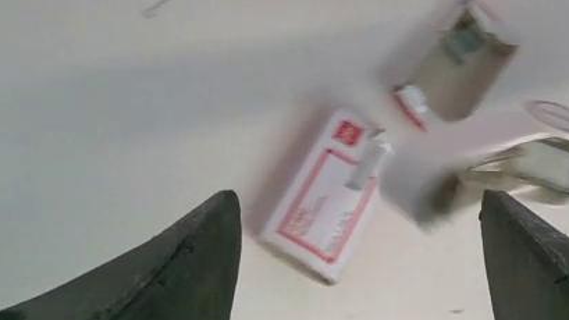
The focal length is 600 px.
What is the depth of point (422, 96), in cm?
29.2
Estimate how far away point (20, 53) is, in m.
0.221
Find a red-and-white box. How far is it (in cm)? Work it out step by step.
Location: (313, 228)
Edges: (296, 260), (376, 128)
Size in pixels = sqrt((376 - 296)^2 + (260 - 128)^2) = 154 px
Real size ≈ 6.7 cm
Depth = focal length * real size / size in pixels = 600 * 6.7 / 154 = 26.1 cm
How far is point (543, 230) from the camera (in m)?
0.115
